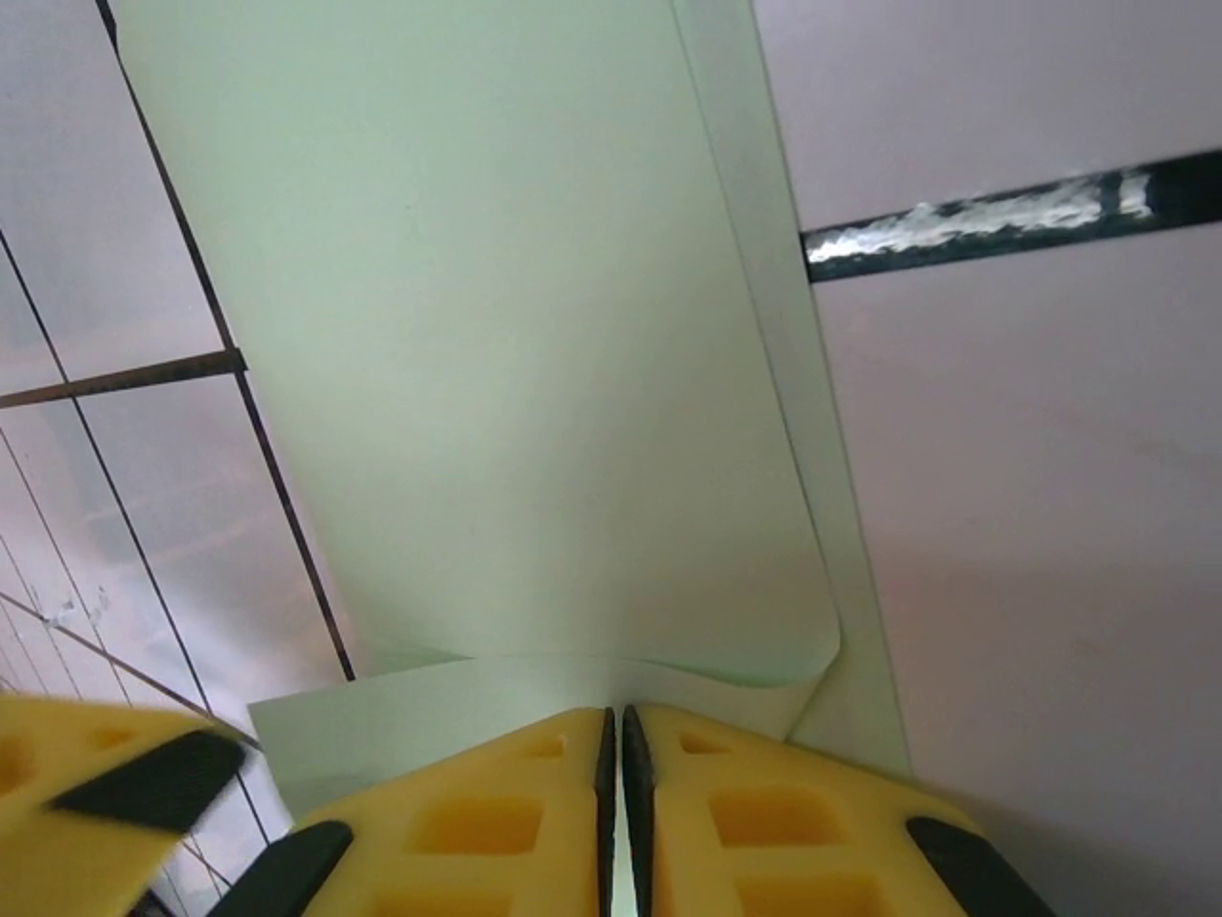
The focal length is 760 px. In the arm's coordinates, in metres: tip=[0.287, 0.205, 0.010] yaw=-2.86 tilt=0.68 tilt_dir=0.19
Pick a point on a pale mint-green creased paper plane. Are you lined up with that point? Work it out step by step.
Pale mint-green creased paper plane: pixel (499, 277)
Going straight down, the gripper lands at: (627, 745)
Gap right in the image ≈ -0.015 m
Gap up in the image ≈ 0.054 m
Image right, in the arm's axes = (cos(yaw), sin(yaw)) = (cos(-2.86), sin(-2.86)) = (-0.961, -0.278)
Image up, in the arm's axes = (-sin(yaw), cos(yaw)) = (0.278, -0.961)
Move = gap right × image right + gap up × image up = -0.015 × (-0.961, -0.278) + 0.054 × (0.278, -0.961) = (0.029, -0.048) m
Goal = tip + move = (0.287, 0.205) + (0.029, -0.048) = (0.316, 0.157) m
Length of the move = √(0.029² + (-0.048)²) = 0.056 m
Lined up (within 0.02 m)? 0.056 ≥ 0.02, so no
